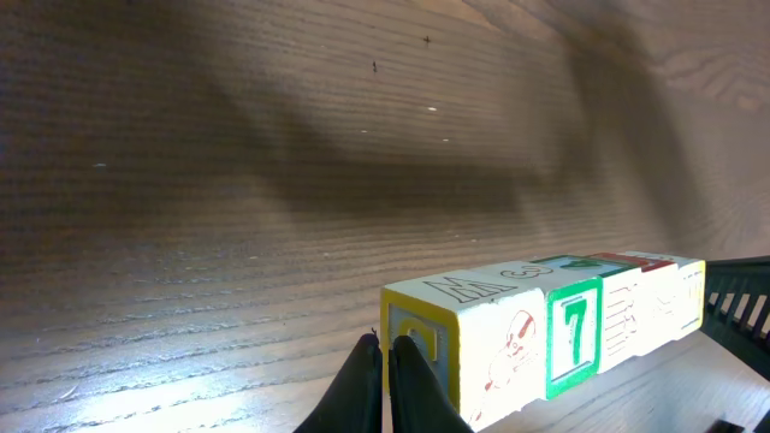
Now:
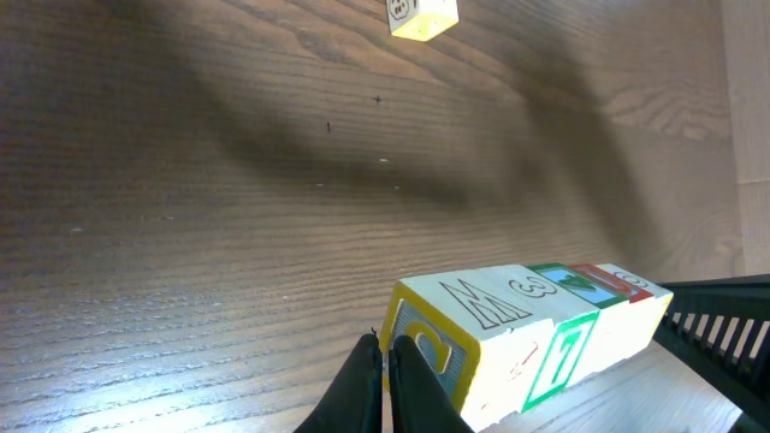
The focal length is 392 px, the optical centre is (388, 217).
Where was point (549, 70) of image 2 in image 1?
[604, 22]
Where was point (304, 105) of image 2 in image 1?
[349, 40]
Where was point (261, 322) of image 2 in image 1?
[301, 281]
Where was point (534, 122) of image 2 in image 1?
[588, 78]
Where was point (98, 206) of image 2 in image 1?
[123, 139]
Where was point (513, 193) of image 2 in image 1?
[563, 155]
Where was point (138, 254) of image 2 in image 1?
[168, 197]
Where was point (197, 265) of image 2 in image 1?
[233, 213]
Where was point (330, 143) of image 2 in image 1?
[375, 86]
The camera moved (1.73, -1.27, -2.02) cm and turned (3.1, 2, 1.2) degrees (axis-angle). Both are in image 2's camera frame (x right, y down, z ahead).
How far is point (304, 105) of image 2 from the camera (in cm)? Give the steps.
Same point in image 1: (349, 40)
Lens distortion: small
Without the rotation = (349, 40) rotated by (-3.1, -2, -1.2) degrees = (333, 65)
Disparity in y = 65 - 105 = -40 px
Pixels from centre = 65 - 217 = -152 px
Depth = (focal length * move down - pixels from centre * move ahead) / disparity = (392 * (-1.27) - (-152) * (-2.02)) / (-40) = (-497.84 - 307.04) / (-40) = -804.88 / (-40) = 20.1 cm
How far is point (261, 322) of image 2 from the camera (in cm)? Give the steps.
Same point in image 1: (301, 281)
Lens distortion: small
Without the rotation = (301, 281) rotated by (-3.1, -2, -1.2) degrees = (287, 306)
Disparity in x = 287 - 261 = 26 px
Pixels from centre = 287 - 388 = -101 px
Depth = (focal length * move right - pixels from centre * move ahead) / disparity = (392 * 1.73 - (-101) * (-2.02)) / 26 = (678.16 - 204.02) / 26 = 474.14 / 26 = 18.2 cm
